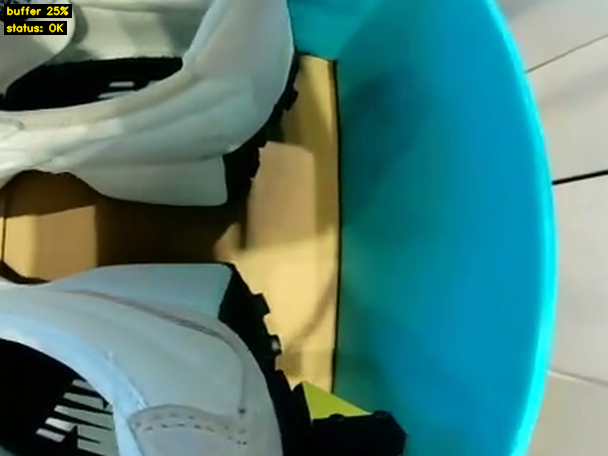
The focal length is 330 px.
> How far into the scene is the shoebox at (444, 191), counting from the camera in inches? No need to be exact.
About 5 inches from the camera.
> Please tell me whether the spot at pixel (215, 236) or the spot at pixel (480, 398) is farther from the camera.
The spot at pixel (215, 236) is deeper.
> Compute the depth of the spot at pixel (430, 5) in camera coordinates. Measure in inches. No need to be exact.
Estimated at 4 inches.
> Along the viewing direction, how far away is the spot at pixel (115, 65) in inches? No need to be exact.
Somewhere near 5 inches.
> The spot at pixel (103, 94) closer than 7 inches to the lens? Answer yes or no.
Yes.
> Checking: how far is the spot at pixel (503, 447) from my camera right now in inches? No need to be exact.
Somewhere near 3 inches.
